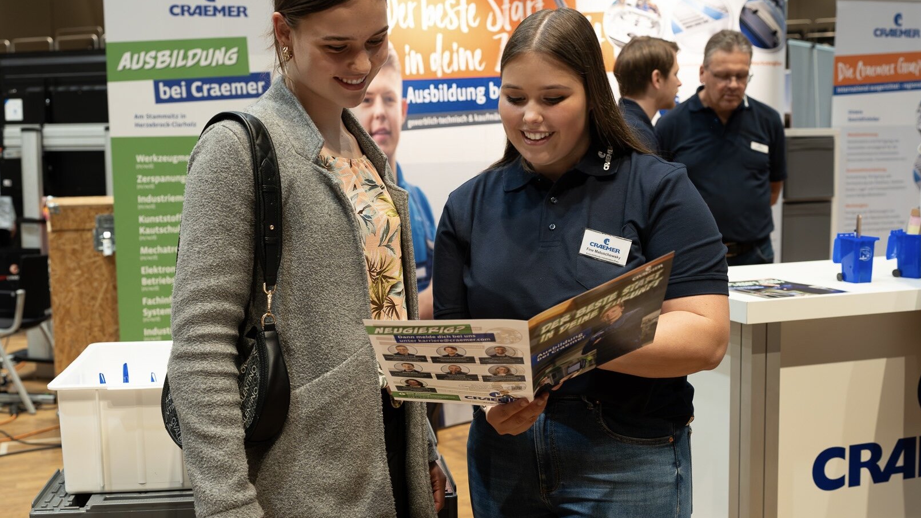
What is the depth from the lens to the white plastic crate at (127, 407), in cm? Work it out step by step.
Opposite edges: (118, 341), (118, 492)
Actual span across the view ~ 29.1 cm
Apparent span = 492 - 341 = 151 px
Focal length ~ 910 px
Depth = focal length * actual span / apparent span = 910 * 29.1 / 151 = 175.4 cm
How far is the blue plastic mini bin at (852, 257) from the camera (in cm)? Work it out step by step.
Opposite edges: (855, 232), (855, 282)
Actual span across the view ~ 12.9 cm
Apparent span = 282 - 232 = 50 px
Depth = focal length * actual span / apparent span = 910 * 12.9 / 50 = 234.8 cm
